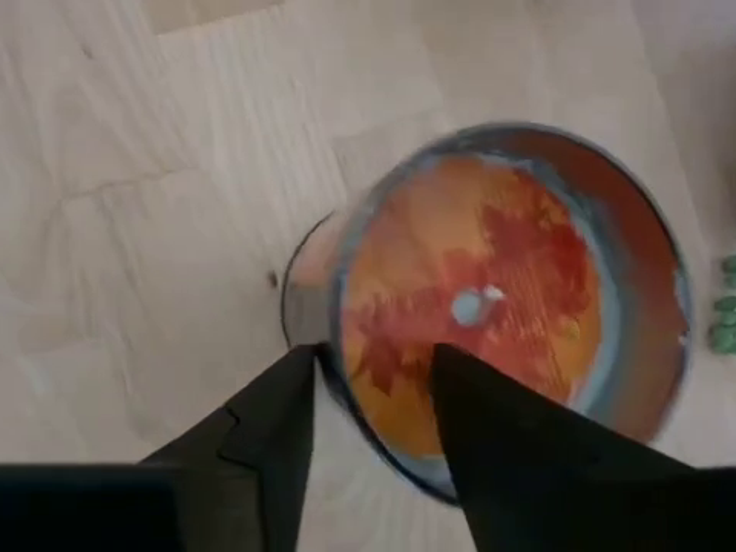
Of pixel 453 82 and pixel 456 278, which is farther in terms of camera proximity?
pixel 453 82

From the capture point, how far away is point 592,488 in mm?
54

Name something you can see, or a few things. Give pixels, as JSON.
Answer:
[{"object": "orange glass cup holder", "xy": [505, 307]}]

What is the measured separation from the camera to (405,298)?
0.331 feet

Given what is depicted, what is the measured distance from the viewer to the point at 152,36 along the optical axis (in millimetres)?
162

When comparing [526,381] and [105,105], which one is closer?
[526,381]

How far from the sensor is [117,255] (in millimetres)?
157

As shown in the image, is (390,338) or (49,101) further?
(49,101)

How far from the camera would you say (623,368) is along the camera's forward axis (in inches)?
4.49

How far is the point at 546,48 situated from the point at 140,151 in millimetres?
158

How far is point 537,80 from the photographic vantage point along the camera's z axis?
0.20 metres

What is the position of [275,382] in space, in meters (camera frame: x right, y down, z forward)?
(-0.016, 0.018, 0.082)

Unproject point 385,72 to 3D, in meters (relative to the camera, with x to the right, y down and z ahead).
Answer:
(0.006, -0.075, 0.183)

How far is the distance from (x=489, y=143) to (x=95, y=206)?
0.412 feet

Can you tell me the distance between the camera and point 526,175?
4.39 inches

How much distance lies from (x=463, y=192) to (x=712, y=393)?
0.568ft

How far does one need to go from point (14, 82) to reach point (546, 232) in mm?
167

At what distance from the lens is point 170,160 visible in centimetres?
16.2
